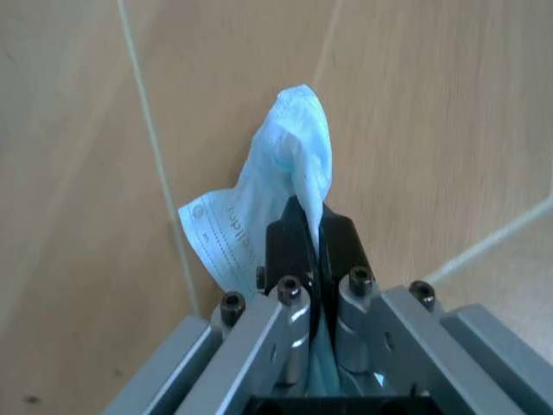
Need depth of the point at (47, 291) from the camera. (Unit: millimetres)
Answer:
190 mm
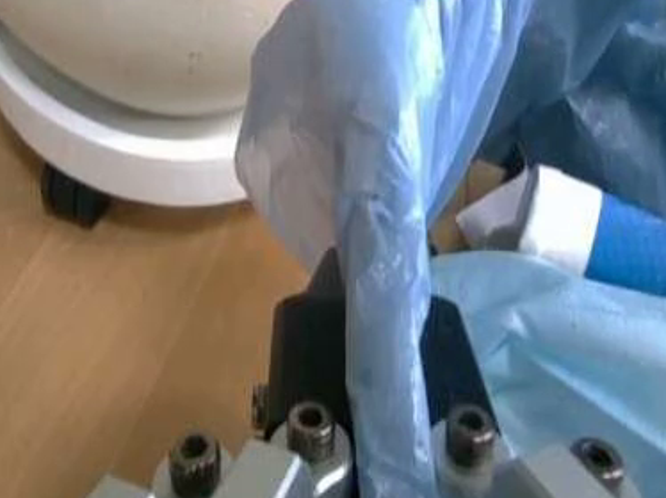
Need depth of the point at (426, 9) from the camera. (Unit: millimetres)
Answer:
113 mm
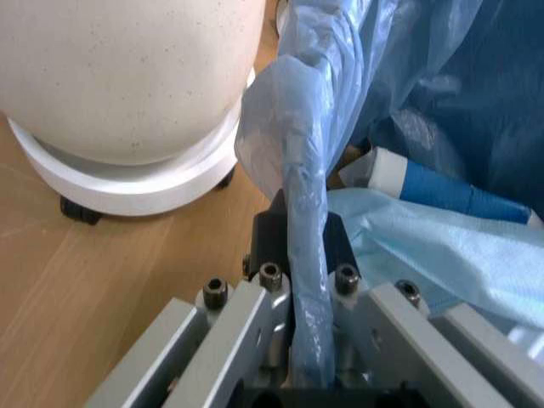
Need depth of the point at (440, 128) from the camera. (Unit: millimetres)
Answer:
197 mm
